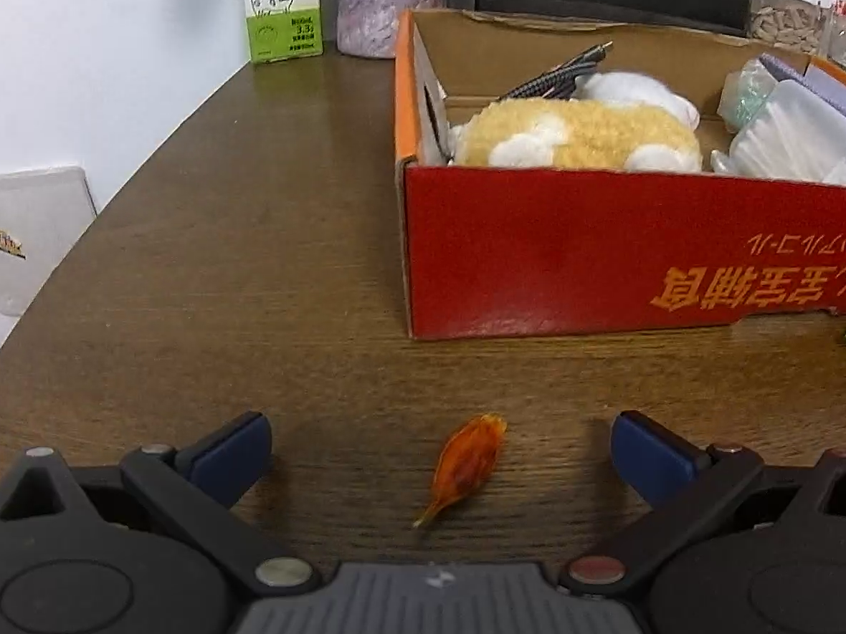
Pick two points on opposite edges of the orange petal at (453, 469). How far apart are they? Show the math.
Physical size: about 1.5 cm
Endpoints: (436, 462), (484, 482)
Size in the image = sqrt((484 - 436)^2 + (482 - 462)^2) = 52 px
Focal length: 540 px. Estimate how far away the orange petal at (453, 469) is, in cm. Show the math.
Distance = focal length * physical size / size in the image = 540 * 1.5 / 52 = 15.6 cm
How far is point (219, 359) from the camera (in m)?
0.19
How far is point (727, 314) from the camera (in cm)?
19.1
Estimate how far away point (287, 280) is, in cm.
22.1
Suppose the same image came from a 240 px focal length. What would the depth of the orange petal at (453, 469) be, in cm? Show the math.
Distance = focal length * physical size / size in the image = 240 * 1.5 / 52 = 6.9 cm
